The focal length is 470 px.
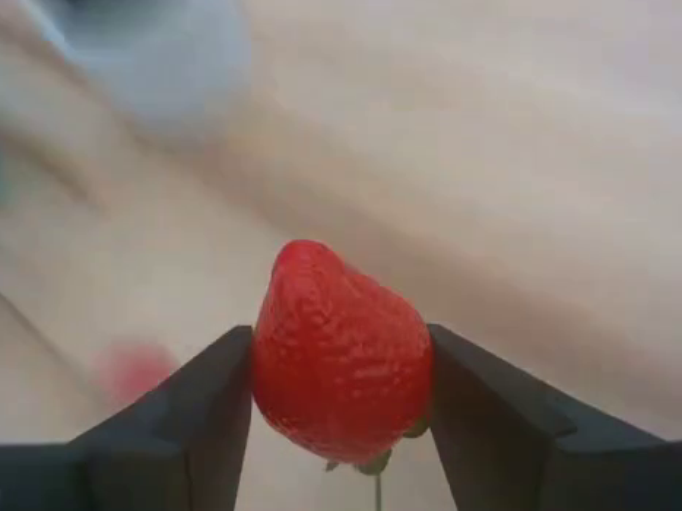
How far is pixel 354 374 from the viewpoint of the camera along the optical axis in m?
0.088

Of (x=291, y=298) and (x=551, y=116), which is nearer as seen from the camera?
(x=291, y=298)

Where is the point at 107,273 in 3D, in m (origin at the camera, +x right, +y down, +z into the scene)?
(-0.138, 0.011, 0.267)

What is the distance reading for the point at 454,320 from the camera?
0.214 metres

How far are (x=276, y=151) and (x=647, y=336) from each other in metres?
0.198

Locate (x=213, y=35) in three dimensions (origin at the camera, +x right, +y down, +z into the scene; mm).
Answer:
(-60, -104, 220)

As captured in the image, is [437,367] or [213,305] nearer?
[437,367]

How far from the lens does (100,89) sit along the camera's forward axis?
33.8 cm

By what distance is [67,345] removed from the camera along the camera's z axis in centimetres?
25.3

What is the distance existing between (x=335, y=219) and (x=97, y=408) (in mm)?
158

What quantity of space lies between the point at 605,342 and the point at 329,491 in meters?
0.127

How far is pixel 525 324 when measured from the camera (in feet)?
0.680

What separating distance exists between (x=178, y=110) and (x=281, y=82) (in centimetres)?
7.8

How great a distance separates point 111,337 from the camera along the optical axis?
0.816 feet

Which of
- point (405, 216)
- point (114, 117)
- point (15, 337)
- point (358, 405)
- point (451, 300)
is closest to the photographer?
point (358, 405)

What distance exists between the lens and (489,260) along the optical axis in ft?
0.726

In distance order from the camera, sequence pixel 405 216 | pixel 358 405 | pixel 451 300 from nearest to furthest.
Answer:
1. pixel 358 405
2. pixel 451 300
3. pixel 405 216

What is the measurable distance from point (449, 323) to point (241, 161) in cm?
15.0

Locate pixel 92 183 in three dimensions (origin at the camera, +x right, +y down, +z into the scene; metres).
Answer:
(-0.165, -0.048, 0.300)

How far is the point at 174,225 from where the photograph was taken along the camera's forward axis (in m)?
0.270

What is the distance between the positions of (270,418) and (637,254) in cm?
18.2

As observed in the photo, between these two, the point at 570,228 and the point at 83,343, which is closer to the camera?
the point at 570,228

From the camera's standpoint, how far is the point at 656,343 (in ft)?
0.638
